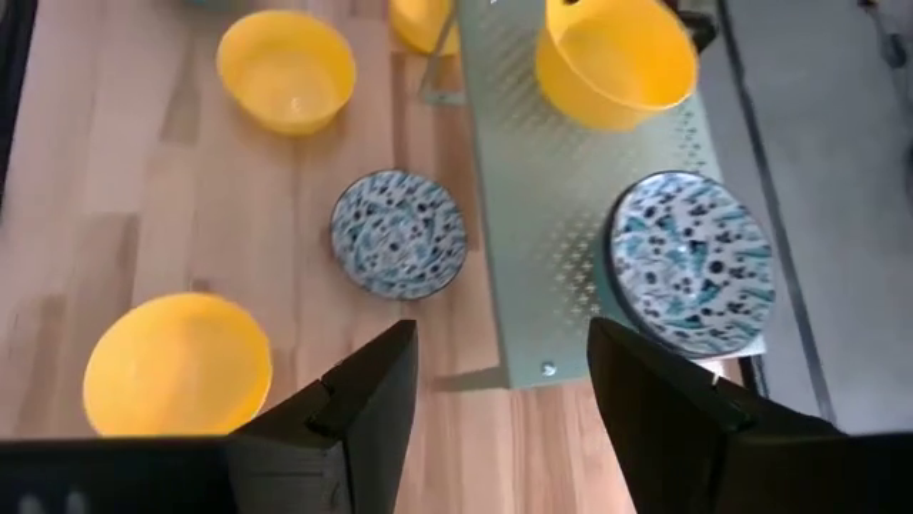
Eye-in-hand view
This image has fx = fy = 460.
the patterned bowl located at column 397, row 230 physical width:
119 mm
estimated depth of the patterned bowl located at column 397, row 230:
450 mm
